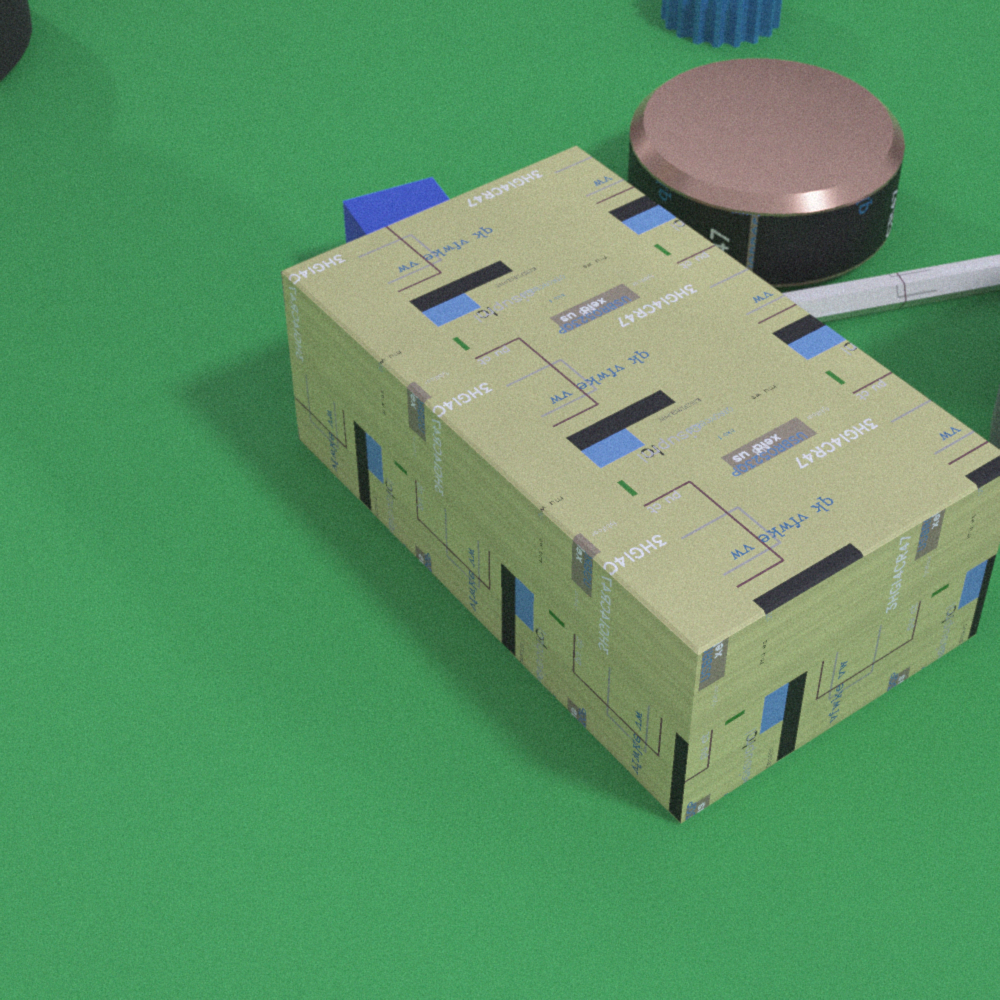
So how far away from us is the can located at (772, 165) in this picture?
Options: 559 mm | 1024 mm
559 mm
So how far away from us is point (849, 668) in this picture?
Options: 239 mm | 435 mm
435 mm
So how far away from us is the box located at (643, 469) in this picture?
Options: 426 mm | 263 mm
426 mm
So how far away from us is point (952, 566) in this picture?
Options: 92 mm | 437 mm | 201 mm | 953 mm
437 mm
